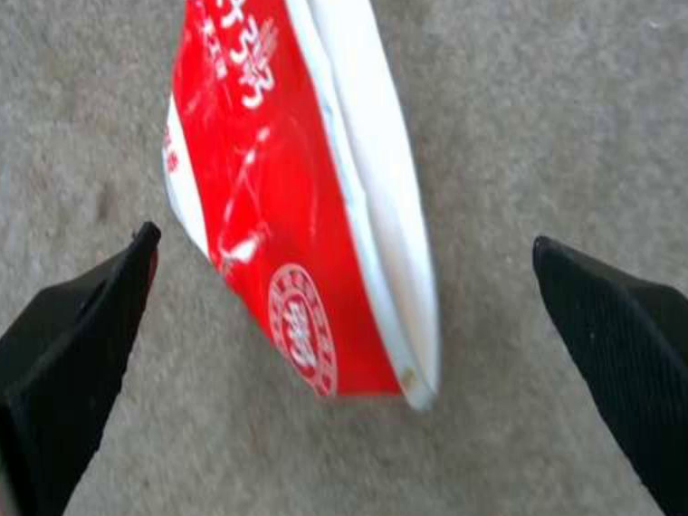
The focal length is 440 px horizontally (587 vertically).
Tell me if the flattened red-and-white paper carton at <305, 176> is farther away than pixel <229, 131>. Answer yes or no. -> no
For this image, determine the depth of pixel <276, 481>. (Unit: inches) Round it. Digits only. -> 7
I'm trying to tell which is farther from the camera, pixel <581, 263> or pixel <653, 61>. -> pixel <653, 61>
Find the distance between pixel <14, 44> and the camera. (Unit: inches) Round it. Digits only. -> 7
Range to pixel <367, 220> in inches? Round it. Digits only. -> 4
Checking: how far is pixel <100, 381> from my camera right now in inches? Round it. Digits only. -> 4
